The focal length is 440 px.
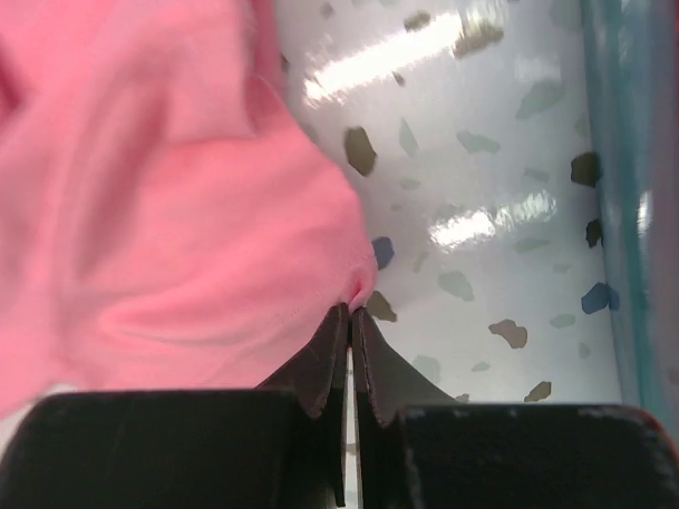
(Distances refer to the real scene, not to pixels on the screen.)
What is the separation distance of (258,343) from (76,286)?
0.285 feet

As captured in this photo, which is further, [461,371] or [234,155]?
[461,371]

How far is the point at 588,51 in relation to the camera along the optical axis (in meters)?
0.161

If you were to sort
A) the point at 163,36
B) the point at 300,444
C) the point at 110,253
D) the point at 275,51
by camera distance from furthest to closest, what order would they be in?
the point at 110,253, the point at 275,51, the point at 163,36, the point at 300,444

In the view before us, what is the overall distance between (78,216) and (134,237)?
0.91 inches

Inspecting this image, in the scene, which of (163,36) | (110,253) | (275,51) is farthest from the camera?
(110,253)

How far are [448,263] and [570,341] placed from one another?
6.9 cm

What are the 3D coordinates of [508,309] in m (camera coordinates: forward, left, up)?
(0.199, -0.078, -0.025)

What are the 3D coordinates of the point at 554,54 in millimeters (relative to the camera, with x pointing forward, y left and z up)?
(168, -84, 78)

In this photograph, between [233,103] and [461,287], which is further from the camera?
[461,287]

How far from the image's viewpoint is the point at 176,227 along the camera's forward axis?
0.632ft

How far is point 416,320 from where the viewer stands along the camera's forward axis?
0.205 m

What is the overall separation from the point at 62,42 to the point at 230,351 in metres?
0.146

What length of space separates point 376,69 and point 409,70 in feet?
0.044

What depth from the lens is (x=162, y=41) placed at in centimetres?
15.7

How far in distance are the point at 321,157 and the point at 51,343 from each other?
0.538ft

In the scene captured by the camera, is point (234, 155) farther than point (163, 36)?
Yes

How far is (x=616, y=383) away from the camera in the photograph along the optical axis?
0.203 m

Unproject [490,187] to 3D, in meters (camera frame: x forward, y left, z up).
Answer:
(0.185, -0.064, 0.028)

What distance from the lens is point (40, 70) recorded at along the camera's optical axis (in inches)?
7.26

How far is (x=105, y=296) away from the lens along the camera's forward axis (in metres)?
0.205

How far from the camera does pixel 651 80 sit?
103mm

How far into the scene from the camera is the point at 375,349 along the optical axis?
102 millimetres
